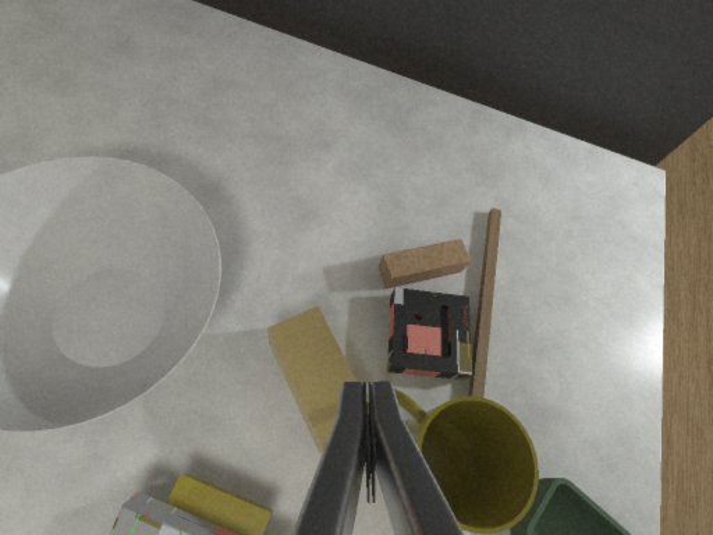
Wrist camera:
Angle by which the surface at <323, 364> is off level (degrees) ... 0°
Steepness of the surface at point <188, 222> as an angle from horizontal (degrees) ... 60°
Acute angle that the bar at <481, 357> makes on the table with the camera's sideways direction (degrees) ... 77°
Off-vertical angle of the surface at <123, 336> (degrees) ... 90°
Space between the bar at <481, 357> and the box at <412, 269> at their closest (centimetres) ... 2.3 centimeters
